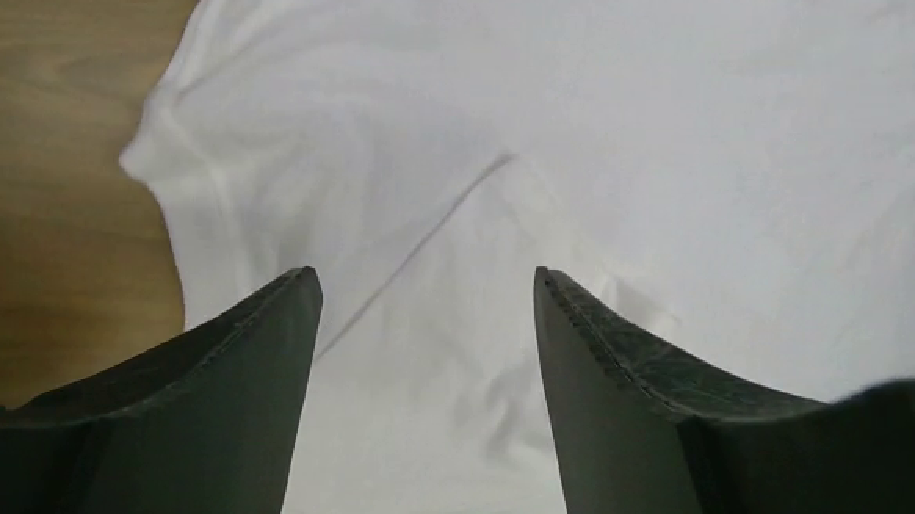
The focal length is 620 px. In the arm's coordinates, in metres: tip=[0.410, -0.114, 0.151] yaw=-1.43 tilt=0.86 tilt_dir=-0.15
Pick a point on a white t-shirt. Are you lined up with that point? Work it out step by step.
White t-shirt: at (481, 55)
Where the gripper would land, going straight down: (342, 229)
Offset right in the picture ≈ 0.064 m
Offset up in the picture ≈ 0.078 m
Picture right, in the arm's axes = (cos(yaw), sin(yaw)) = (cos(-1.43), sin(-1.43)) = (0.140, -0.990)
Picture up, in the arm's axes = (-sin(yaw), cos(yaw)) = (0.990, 0.140)
Move = offset right × picture right + offset up × picture up = 0.064 × (0.140, -0.990) + 0.078 × (0.990, 0.140) = (0.086, -0.052) m
New position = tip + move = (0.410, -0.114) + (0.086, -0.052) = (0.496, -0.166) m
Distance to move = √(0.086² + (-0.052)²) = 0.100 m
Lined up (within 0.02 m)? 0.100 ≥ 0.02, so no
